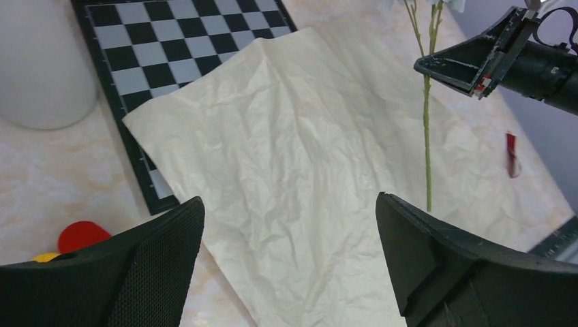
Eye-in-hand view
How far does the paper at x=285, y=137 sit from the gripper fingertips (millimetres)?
253 mm in a straight line.

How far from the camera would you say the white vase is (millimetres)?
That's 275 mm.

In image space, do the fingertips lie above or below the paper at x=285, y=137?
The fingertips appear below the paper at x=285, y=137 in the picture.

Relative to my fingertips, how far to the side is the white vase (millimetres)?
For the white vase: 233 mm left.

